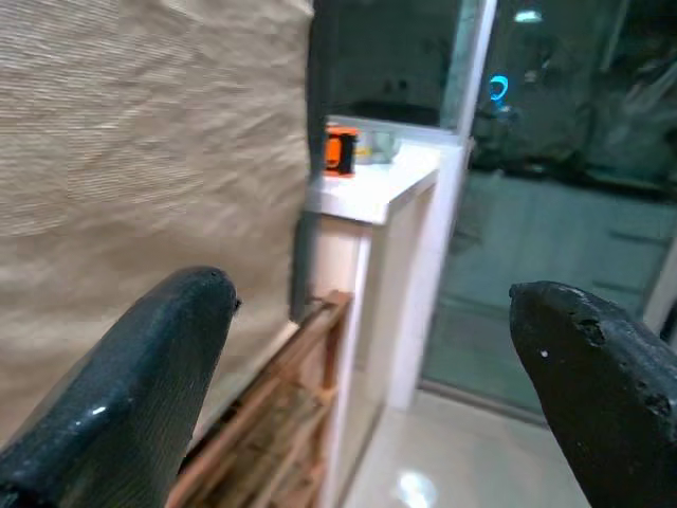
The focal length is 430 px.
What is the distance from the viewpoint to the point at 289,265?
0.472 metres

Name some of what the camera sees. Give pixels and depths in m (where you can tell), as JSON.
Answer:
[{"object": "white counter", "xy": [381, 180]}, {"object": "cloth", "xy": [139, 139], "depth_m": 0.243}]

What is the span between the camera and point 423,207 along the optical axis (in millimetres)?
1081

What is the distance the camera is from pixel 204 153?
0.298 meters

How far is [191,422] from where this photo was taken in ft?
0.270

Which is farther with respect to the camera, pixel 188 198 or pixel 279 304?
pixel 279 304

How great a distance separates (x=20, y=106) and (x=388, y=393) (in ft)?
3.781

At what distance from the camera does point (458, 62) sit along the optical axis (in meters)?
1.050

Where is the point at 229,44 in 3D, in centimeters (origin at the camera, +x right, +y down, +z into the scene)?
(-7.8, -14.7, 30.4)

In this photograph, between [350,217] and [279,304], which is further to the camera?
[350,217]

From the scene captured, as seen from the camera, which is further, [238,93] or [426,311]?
[426,311]

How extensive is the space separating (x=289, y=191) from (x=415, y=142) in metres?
0.726

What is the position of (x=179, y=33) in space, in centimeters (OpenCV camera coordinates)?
(-9.6, -13.1, 25.7)

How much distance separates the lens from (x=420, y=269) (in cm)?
112.2

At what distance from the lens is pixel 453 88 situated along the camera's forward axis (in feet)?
3.494

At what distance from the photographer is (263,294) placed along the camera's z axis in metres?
0.422

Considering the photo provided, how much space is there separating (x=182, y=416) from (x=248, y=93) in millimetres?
305
